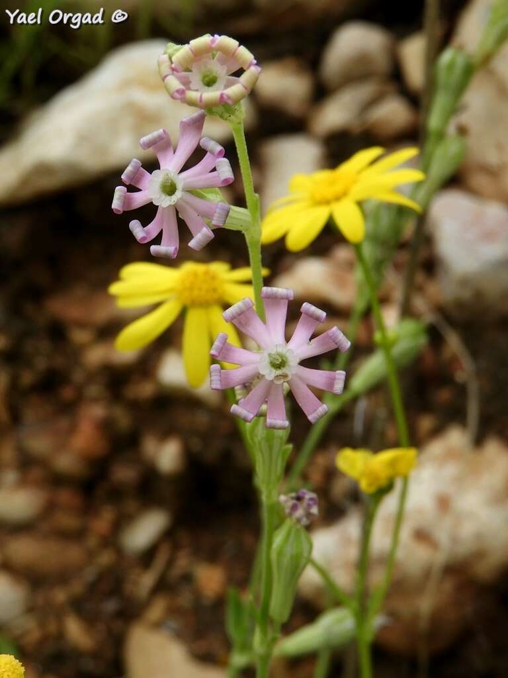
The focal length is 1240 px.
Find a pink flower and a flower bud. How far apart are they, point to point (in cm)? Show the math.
Pink flower: at (176, 188), depth ≈ 14.2 cm
Flower bud: at (446, 94), depth ≈ 21.8 cm
Gap across the image ≈ 5.0 cm
Depth gap = 21.8 − 14.2 = 7.6 cm
Straight-line distance = √(gap across the image² + depth gap²) = √(5.0² + 7.6²) = 9.1 cm
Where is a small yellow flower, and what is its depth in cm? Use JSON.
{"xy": [338, 198], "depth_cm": 19.3}
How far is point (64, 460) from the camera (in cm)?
30.9
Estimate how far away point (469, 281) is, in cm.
30.5
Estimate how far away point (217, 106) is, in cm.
13.9
